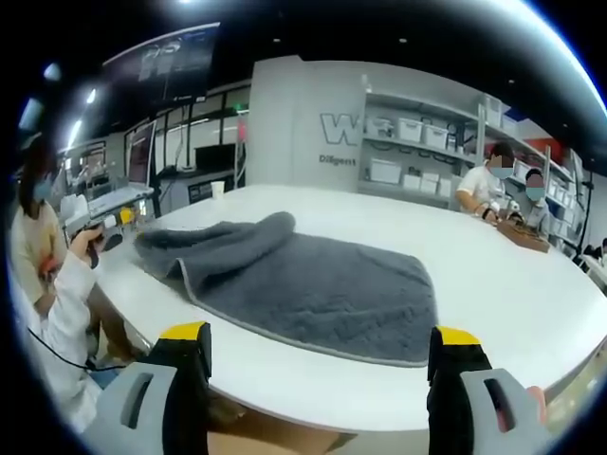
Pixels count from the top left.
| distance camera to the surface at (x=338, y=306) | 29 cm. |
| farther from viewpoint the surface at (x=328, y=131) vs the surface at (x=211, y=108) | The surface at (x=211, y=108). |
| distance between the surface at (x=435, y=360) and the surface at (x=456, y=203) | 182 cm. |
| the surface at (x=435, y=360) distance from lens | 7 cm. |
